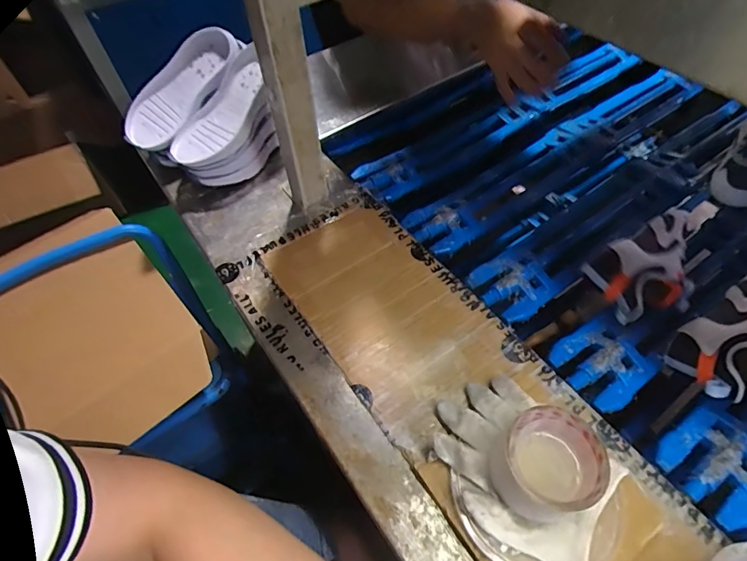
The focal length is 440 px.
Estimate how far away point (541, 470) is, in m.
0.348
